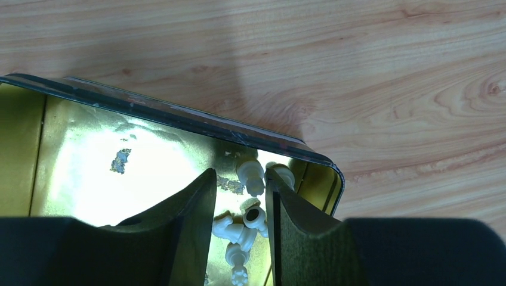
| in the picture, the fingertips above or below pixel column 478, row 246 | Above. |
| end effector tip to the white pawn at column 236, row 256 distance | 2.6 inches. |
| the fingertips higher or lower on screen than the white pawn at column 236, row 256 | Higher. |
